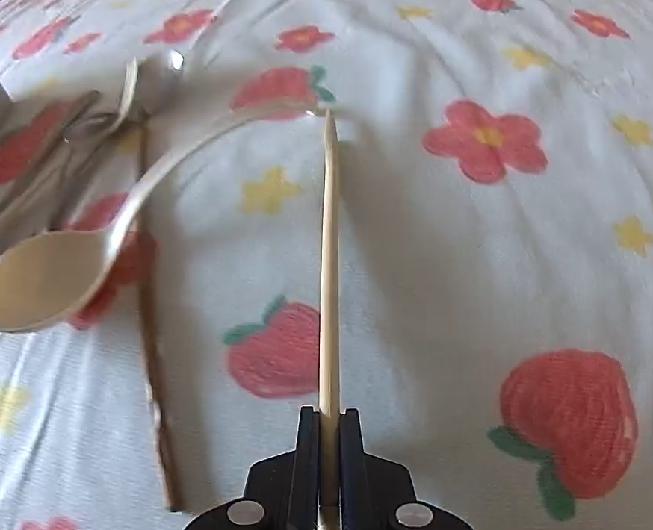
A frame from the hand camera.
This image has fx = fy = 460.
From the viewpoint of this photo, pixel (122, 317) is 162 millimeters away.
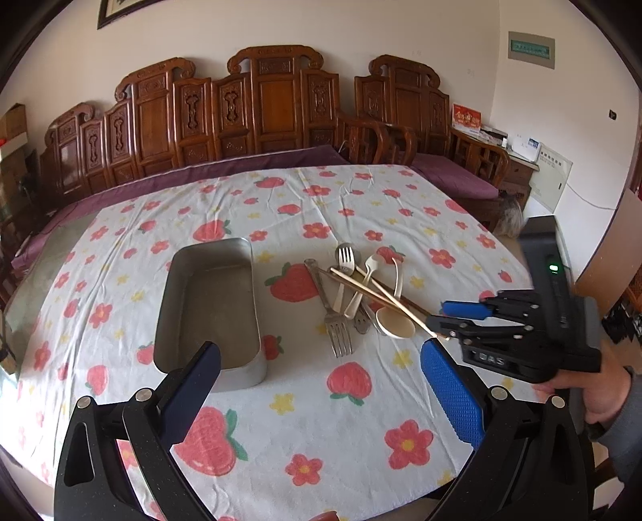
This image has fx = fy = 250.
From the viewpoint of this photo, pixel (374, 303) is 341 millimeters away.
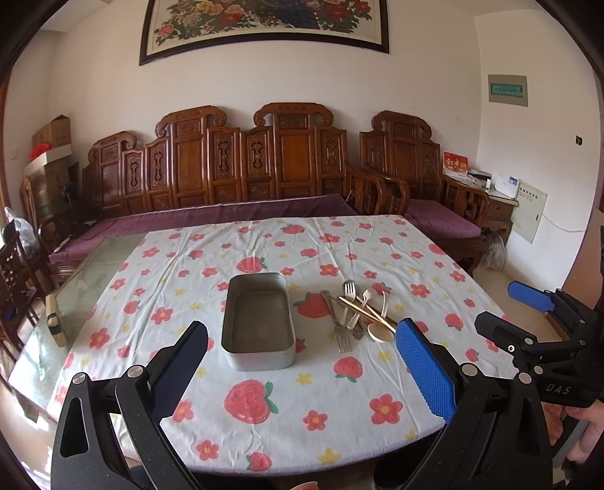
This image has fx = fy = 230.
From the viewpoint of this photo, pixel (461, 98) is 1298 millimeters away.
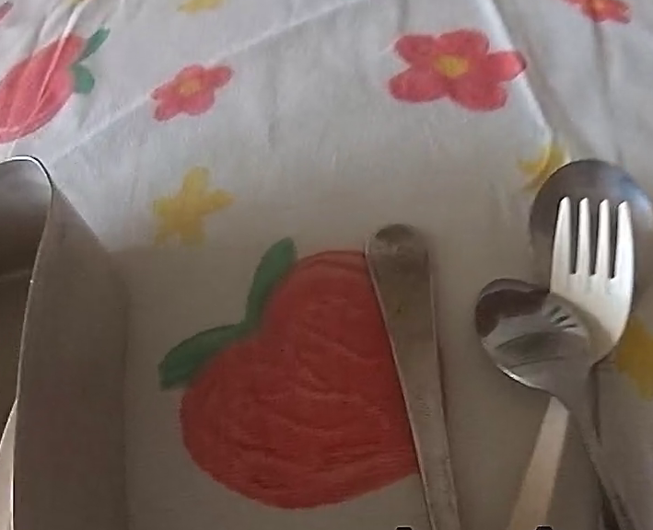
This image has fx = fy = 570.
From the viewpoint of this photo, pixel (301, 106) is 217 millimeters away.
